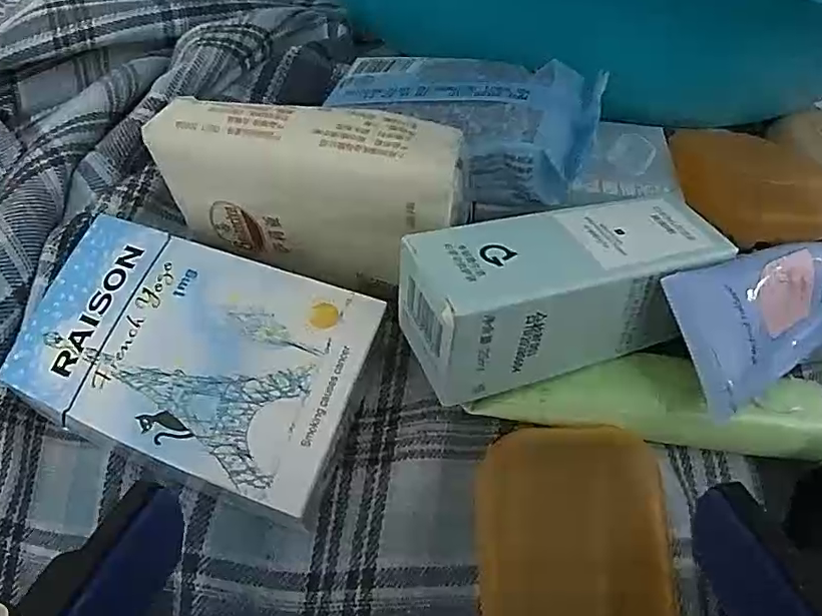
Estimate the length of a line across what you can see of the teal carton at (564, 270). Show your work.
True size: about 3.6 cm
Endpoints: (554, 211), (582, 367)
Size in pixels = sqrt((582 - 554)^2 + (367 - 211)^2) = 158 px
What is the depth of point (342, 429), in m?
0.133
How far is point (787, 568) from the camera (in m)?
0.074
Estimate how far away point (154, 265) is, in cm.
14.6
